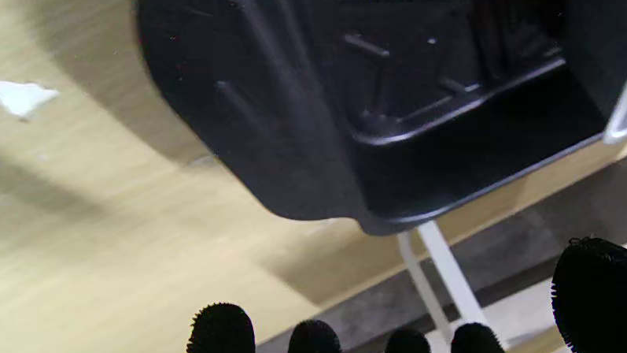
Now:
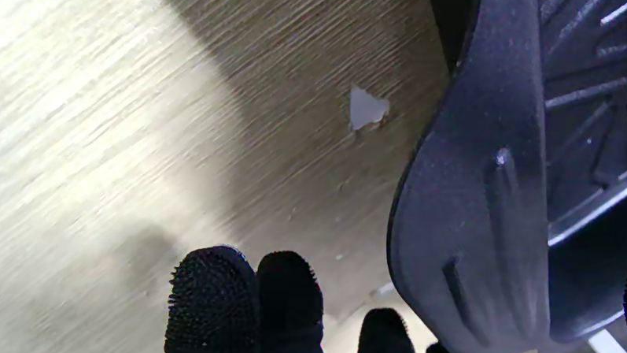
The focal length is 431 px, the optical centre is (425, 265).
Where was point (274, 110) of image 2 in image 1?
out of view
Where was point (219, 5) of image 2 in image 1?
out of view
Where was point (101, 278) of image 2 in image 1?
out of view
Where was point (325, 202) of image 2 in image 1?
hidden
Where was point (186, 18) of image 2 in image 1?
out of view
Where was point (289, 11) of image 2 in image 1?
out of view
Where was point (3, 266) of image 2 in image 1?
out of view
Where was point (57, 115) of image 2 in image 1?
out of view
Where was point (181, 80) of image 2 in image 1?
out of view
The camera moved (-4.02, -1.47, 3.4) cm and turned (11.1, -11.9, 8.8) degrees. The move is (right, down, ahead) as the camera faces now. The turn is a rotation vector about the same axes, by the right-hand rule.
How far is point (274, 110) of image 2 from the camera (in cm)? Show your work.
Match in image 1: out of view, so can't triangulate
Depth by eye ≈ 11.3 cm
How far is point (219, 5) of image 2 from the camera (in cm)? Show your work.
Match in image 1: out of view, so can't triangulate
Depth by eye ≈ 9.0 cm
